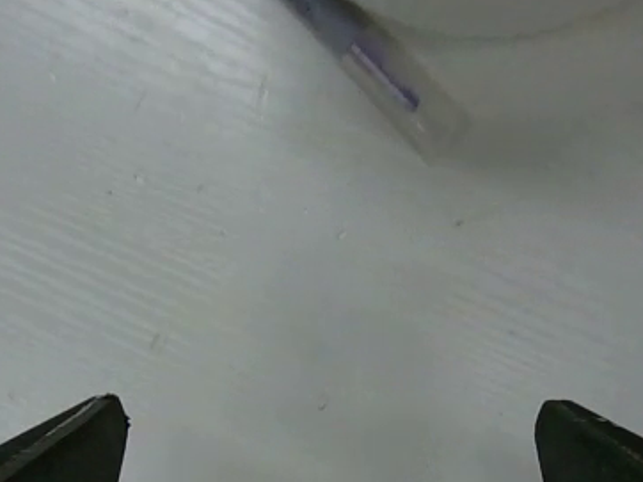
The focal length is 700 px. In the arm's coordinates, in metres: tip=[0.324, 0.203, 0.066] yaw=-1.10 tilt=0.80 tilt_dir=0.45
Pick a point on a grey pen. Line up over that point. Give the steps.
Grey pen: at (400, 88)
Going straight down, the gripper lands at: (324, 371)
Offset right in the image ≈ 0.023 m
Offset up in the image ≈ 0.086 m
Image right, in the arm's axes = (cos(yaw), sin(yaw)) = (cos(-1.10), sin(-1.10)) = (0.454, -0.891)
Image up, in the arm's axes = (-sin(yaw), cos(yaw)) = (0.891, 0.454)
Move = offset right × image right + offset up × image up = 0.023 × (0.454, -0.891) + 0.086 × (0.891, 0.454) = (0.087, 0.019) m
New position = tip + move = (0.324, 0.203) + (0.087, 0.019) = (0.411, 0.222) m
Length of the move = √(0.087² + 0.019²) = 0.089 m
Already lined up (within 0.02 m)? 0.089 ≥ 0.02, so no
